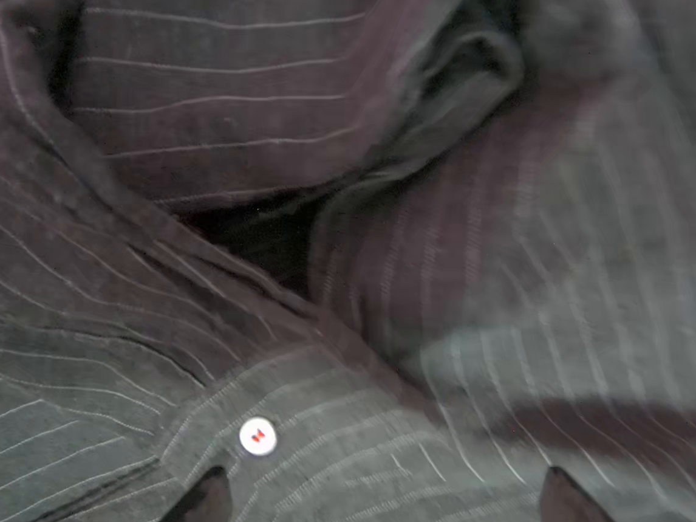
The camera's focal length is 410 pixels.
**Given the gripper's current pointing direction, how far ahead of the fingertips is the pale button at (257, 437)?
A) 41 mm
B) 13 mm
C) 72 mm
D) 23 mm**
A)

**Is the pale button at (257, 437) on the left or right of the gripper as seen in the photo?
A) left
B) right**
A)

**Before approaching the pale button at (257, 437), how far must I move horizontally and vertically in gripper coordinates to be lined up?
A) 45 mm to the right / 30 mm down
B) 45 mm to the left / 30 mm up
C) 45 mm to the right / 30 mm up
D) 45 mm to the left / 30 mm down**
D)

